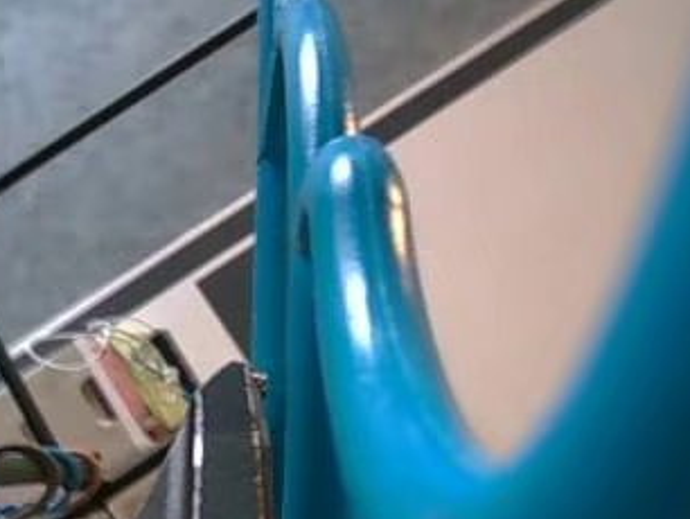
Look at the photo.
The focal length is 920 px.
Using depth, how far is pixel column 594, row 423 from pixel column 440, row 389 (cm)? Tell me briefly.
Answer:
Pixel column 594, row 423 and pixel column 440, row 389 sit about 1.4 cm from each other.
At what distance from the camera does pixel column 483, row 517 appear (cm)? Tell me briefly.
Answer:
The z-distance from the camera to pixel column 483, row 517 is 6.5 cm.
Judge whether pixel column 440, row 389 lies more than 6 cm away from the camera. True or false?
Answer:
true
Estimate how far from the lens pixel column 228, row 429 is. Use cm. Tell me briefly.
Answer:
From the lens, pixel column 228, row 429 is about 8.8 cm away.
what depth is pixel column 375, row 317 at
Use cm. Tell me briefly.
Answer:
The distance from the camera to pixel column 375, row 317 is 7.2 cm.
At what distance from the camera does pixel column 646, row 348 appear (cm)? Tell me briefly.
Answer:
The depth of pixel column 646, row 348 is 6.3 cm.
